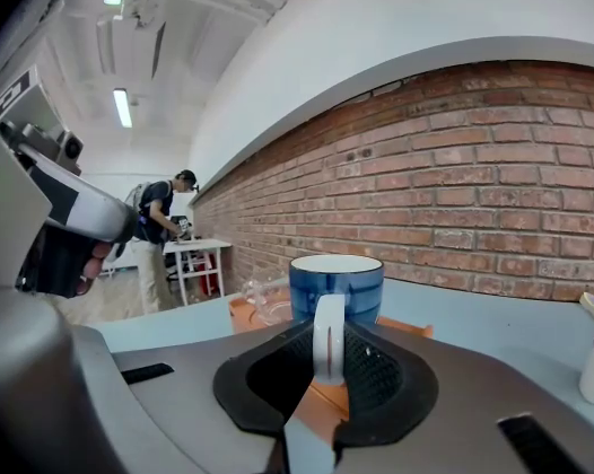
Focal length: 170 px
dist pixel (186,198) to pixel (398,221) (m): 4.45
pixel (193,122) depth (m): 3.04
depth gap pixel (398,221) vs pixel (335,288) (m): 0.36
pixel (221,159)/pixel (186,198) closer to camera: pixel (221,159)
